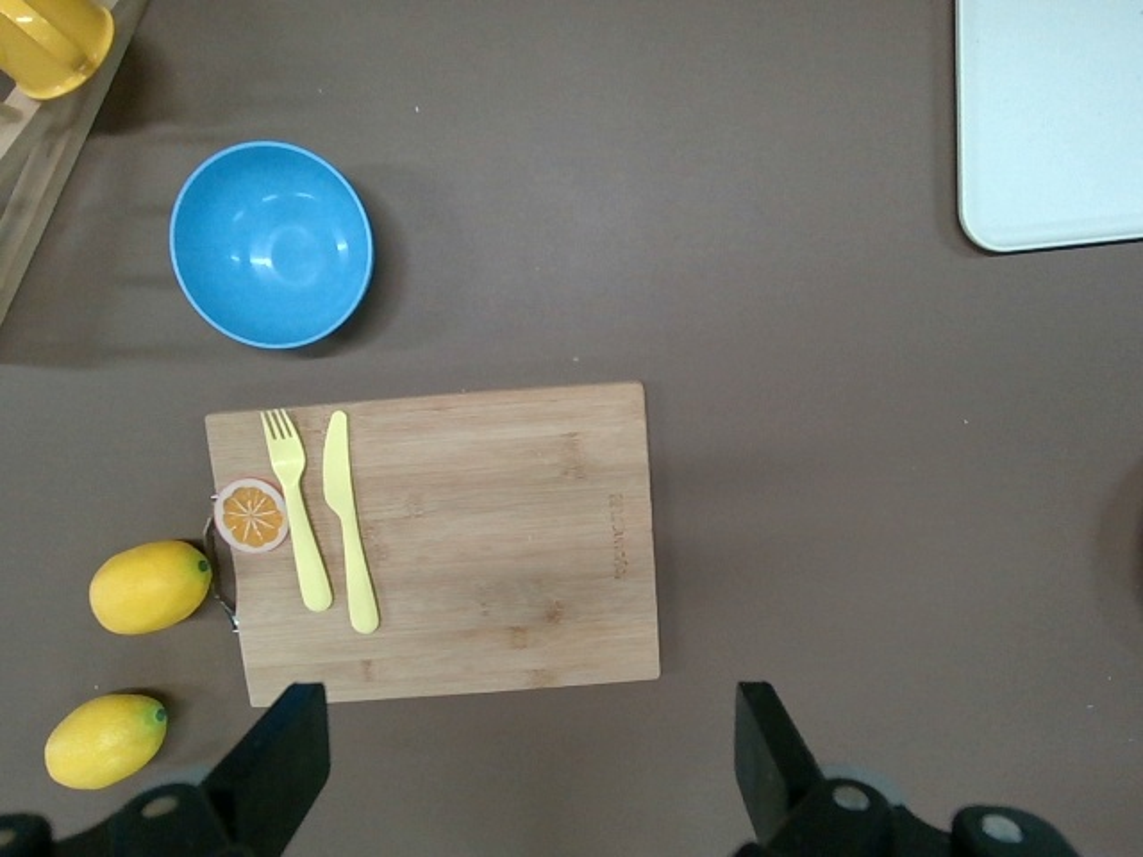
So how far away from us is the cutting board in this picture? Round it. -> About 53 centimetres from the camera.
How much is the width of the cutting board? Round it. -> Something like 33 centimetres.
